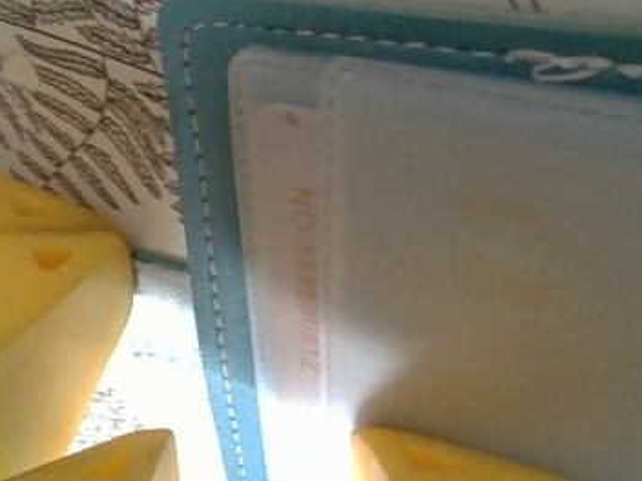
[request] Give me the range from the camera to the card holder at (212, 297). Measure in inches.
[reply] about 3.8 in
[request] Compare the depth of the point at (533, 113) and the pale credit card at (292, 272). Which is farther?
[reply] the pale credit card at (292, 272)
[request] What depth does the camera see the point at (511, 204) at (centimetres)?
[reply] about 6.6 cm
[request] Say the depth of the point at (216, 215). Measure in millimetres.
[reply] about 87 mm
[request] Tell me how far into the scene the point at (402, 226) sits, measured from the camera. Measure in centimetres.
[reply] about 7.3 cm
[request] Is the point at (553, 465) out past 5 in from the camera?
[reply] no
